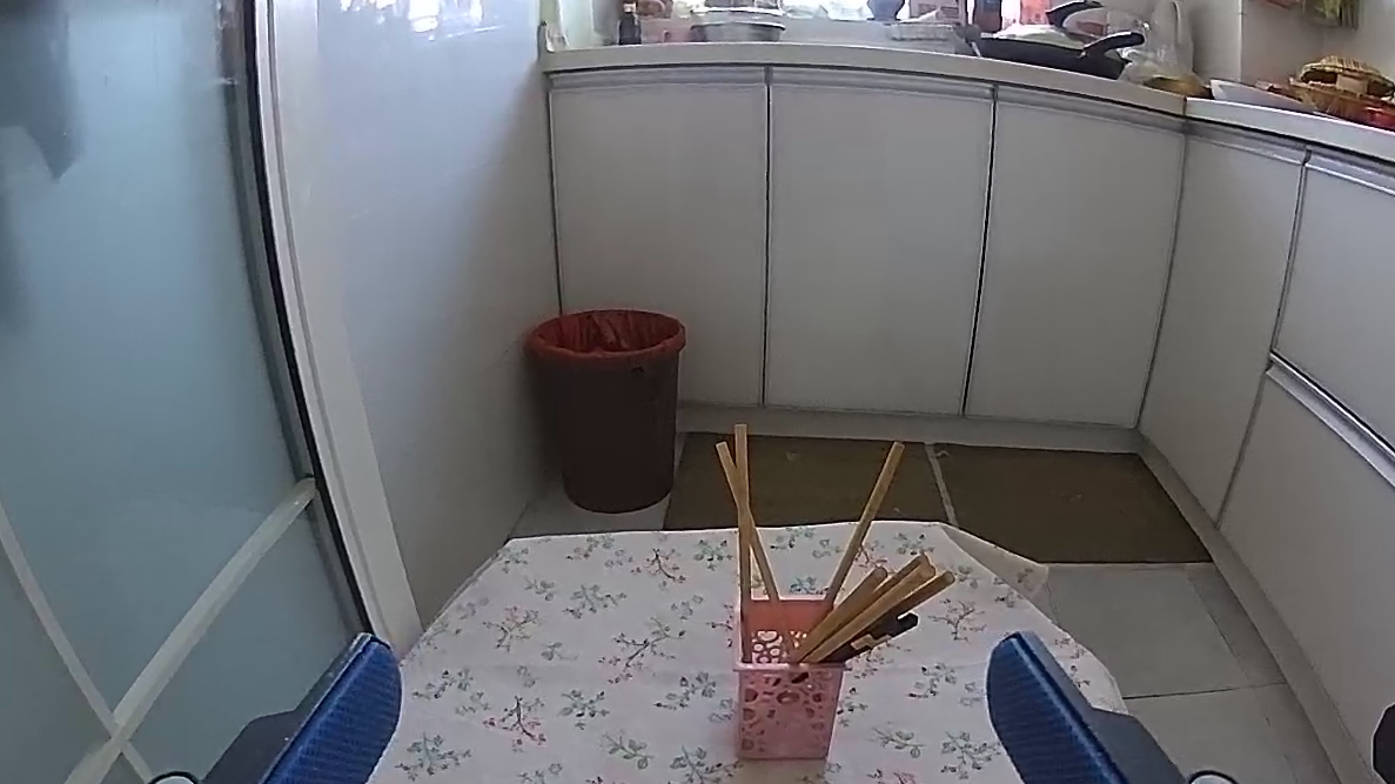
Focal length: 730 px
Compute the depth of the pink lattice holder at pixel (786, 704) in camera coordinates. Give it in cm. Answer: 46.8 centimeters
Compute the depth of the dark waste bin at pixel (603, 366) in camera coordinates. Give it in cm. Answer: 112.1 centimeters
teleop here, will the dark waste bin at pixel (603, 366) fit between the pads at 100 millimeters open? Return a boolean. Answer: false
